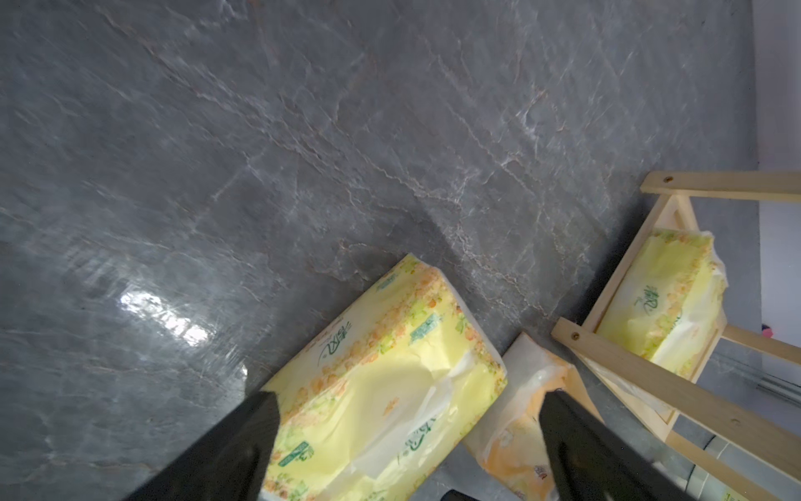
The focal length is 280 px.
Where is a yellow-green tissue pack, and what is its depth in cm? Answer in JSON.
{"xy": [388, 388], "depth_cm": 14.0}
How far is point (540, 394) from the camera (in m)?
0.20
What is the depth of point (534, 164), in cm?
20.9
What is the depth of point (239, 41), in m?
0.13
